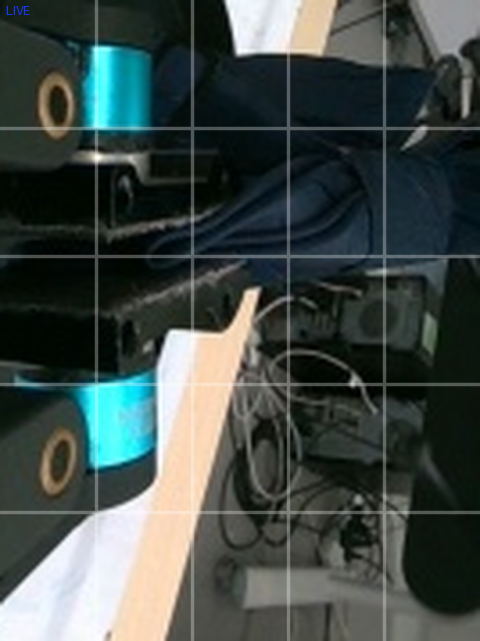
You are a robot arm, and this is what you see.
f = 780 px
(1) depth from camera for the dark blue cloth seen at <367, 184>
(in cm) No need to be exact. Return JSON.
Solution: {"value_cm": 11}
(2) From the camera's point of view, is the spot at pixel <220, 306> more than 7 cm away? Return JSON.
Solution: {"value": true}
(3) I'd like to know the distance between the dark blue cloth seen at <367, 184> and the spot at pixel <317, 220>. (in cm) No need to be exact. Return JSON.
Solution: {"value_cm": 1}
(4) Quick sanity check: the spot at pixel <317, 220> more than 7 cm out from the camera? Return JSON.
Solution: {"value": true}
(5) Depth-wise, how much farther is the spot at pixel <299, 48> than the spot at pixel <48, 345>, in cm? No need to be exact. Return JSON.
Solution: {"value_cm": 48}
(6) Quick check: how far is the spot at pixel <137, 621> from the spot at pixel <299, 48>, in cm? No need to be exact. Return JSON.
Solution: {"value_cm": 39}
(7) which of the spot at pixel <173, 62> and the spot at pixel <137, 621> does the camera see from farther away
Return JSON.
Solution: {"value": "spot at pixel <137, 621>"}
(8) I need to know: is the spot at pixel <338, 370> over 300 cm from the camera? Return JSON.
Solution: {"value": false}
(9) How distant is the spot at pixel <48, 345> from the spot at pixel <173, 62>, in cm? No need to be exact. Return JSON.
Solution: {"value_cm": 7}
